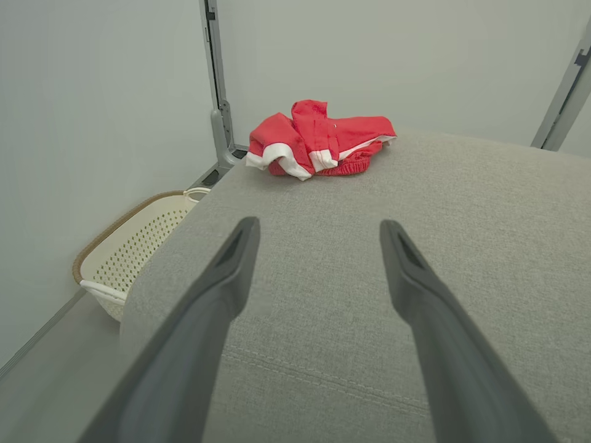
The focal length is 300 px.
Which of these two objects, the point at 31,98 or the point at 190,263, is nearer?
the point at 190,263

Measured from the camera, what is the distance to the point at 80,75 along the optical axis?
0.508 meters

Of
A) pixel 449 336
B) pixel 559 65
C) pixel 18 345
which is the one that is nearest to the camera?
pixel 449 336

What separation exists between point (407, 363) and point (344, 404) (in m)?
0.059

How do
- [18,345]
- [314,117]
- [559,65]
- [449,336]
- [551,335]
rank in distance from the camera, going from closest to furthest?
[449,336] < [551,335] < [314,117] < [18,345] < [559,65]

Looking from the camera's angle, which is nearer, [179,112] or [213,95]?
[179,112]

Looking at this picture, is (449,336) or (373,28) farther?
(373,28)

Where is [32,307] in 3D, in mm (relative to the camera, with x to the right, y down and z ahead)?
(-449, 148, 522)

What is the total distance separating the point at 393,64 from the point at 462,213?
65.4cm

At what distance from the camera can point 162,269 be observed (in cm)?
31.0

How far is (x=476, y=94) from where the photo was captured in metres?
0.790

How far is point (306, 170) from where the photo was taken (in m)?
0.381

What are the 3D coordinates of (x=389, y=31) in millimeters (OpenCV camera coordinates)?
(252, -512, 770)

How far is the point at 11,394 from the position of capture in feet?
1.641

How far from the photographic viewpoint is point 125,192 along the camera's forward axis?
673mm

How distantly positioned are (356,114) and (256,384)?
0.861 metres

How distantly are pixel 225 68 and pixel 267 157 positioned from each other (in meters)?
0.790

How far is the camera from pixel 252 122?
107.4cm

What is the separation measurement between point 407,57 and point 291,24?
1.122 ft

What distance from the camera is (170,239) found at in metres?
0.342

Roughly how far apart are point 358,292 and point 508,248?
16.6cm

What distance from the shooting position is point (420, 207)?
345mm

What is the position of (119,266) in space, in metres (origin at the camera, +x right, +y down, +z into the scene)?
(-0.380, 0.097, 0.666)
